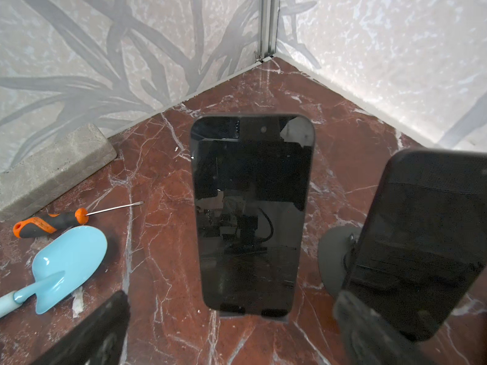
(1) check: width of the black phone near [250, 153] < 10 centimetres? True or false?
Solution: true
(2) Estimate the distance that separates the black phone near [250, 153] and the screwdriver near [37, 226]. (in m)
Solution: 0.287 metres
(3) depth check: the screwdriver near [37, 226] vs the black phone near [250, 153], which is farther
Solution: the screwdriver
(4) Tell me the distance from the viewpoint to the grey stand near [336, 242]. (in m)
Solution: 0.233 metres
